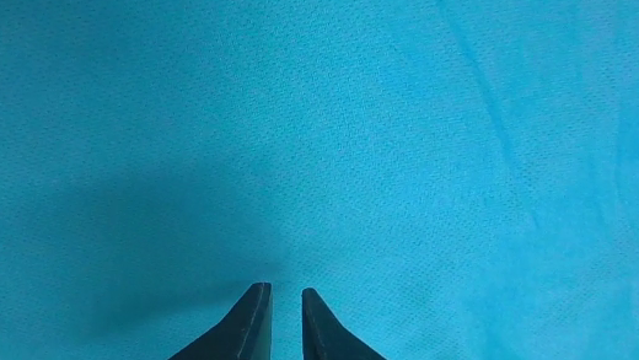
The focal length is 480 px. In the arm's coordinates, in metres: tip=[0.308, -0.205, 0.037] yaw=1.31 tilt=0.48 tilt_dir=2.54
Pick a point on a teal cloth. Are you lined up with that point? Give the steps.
Teal cloth: pixel (433, 133)
Where the gripper would land: (274, 269)
Error right in the picture ≈ 0.050 m
Error up in the picture ≈ 0.046 m
Picture right, in the arm's axes = (cos(yaw), sin(yaw)) = (cos(1.31), sin(1.31)) = (0.258, 0.966)
Picture up, in the arm's axes = (-sin(yaw), cos(yaw)) = (-0.966, 0.258)
Move = error right × picture right + error up × picture up = 0.050 × (0.258, 0.966) + 0.046 × (-0.966, 0.258) = (-0.032, 0.060) m
Target = tip + move = (0.308, -0.205) + (-0.032, 0.060) = (0.276, -0.145) m
Distance to move = √((-0.032)² + 0.060²) = 0.068 m
Lined up (within 0.02 m)? 0.068 ≥ 0.02, so no
